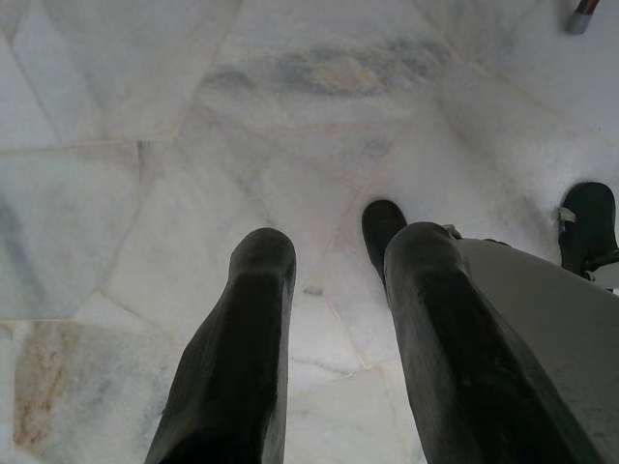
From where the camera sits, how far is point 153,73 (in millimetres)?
616

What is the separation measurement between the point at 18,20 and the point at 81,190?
0.291 meters

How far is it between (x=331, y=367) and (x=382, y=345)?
8.9 cm

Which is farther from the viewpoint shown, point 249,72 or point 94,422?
point 94,422

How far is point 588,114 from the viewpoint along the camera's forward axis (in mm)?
550

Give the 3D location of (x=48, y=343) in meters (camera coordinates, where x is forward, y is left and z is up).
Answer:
(0.686, 0.461, -0.198)

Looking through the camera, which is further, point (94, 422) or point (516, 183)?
point (94, 422)

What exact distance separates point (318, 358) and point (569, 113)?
0.514m

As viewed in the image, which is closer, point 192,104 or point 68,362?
point 192,104

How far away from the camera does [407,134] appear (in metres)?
0.579

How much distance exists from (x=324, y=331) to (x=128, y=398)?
36.5 centimetres

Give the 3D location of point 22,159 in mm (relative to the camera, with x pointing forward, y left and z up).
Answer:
(659, 487, 118)

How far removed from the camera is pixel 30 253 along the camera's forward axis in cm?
67.4

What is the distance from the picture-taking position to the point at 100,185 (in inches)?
25.38

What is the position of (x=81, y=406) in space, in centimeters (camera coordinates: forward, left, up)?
(69.0, 40.6, -31.0)

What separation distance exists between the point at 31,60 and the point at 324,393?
0.721m

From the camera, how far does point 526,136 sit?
22.13 inches

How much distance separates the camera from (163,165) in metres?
0.627

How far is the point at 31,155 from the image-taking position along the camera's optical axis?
656mm

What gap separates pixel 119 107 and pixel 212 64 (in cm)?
16.7

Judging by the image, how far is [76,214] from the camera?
2.151ft
